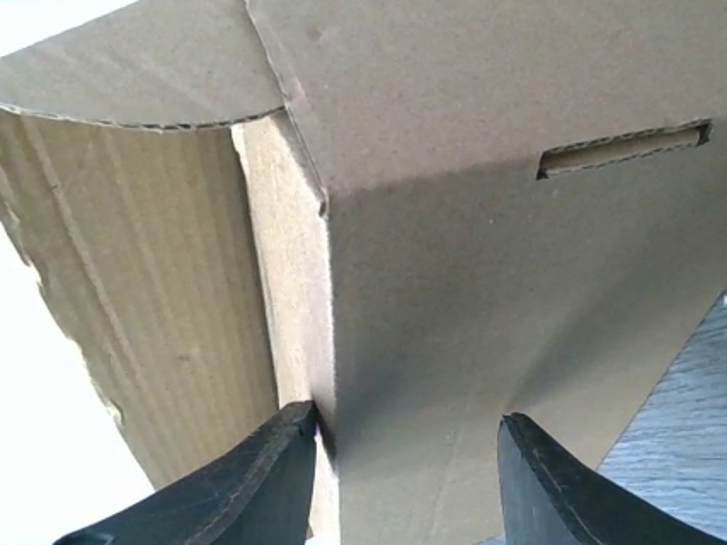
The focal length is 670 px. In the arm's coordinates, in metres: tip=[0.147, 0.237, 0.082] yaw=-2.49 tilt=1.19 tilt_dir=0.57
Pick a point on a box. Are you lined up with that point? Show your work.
Box: pixel (508, 166)
Spot straight below the gripper: (655, 350)
Offset right in the image ≈ 0.023 m (measured parallel to the ground, though from here the point appears left of the landing spot)
Offset up in the image ≈ 0.077 m
Image right, in the arm's axes = (cos(yaw), sin(yaw)) = (cos(-2.49), sin(-2.49)) = (-0.795, -0.606)
Image up, in the arm's axes = (-sin(yaw), cos(yaw)) = (0.606, -0.795)
Move = offset right * image right + offset up * image up = 0.023 * (-0.795, -0.606) + 0.077 * (0.606, -0.795) = (0.028, -0.075) m
Target = tip + move = (0.147, 0.237) + (0.028, -0.075) = (0.175, 0.162) m
Distance to move = sqrt(0.028^2 + (-0.075)^2) = 0.080 m
Lined up (within 0.02 m)? 0.080 >= 0.02, so no
